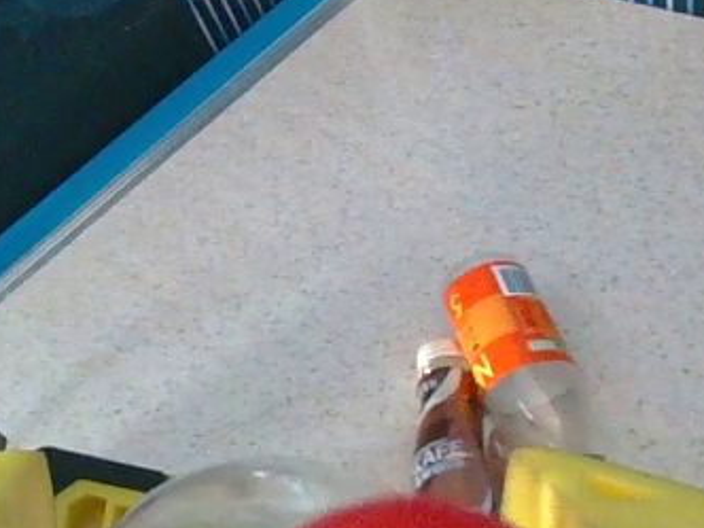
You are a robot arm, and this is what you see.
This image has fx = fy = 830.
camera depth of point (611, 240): 60.4 cm
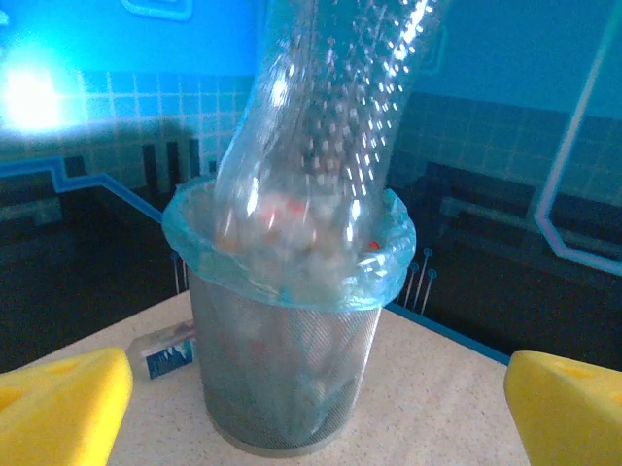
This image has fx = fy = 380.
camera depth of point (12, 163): 46.1 cm
